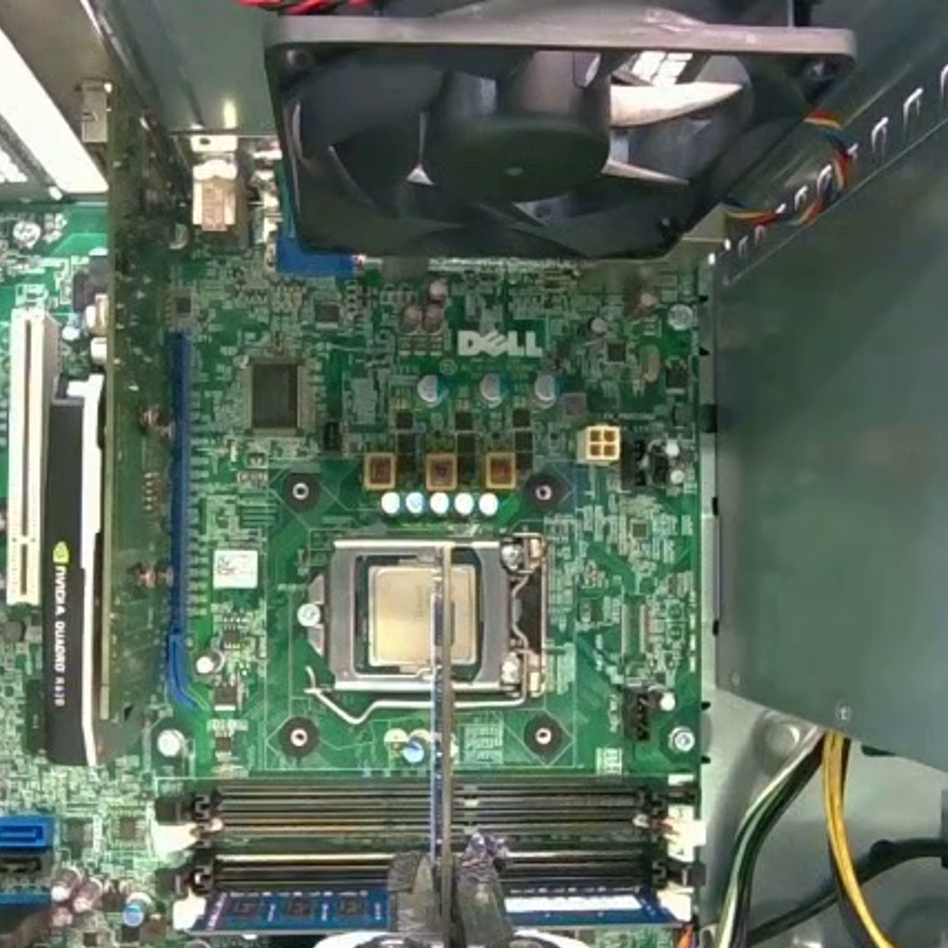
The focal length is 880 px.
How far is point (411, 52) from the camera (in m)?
0.133
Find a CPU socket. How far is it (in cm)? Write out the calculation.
Location: (378, 587)
Edges: (320, 614), (545, 614)
Size in the image = 545 − 320 = 225 px
Real size ≈ 6.8 cm
Depth = focal length × real size ÷ size in the image = 880 × 6.8 ÷ 225 = 26.6 cm
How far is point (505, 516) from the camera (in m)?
0.272
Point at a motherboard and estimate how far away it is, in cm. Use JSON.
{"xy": [249, 498], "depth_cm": 27.0}
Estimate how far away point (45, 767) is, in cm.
26.5
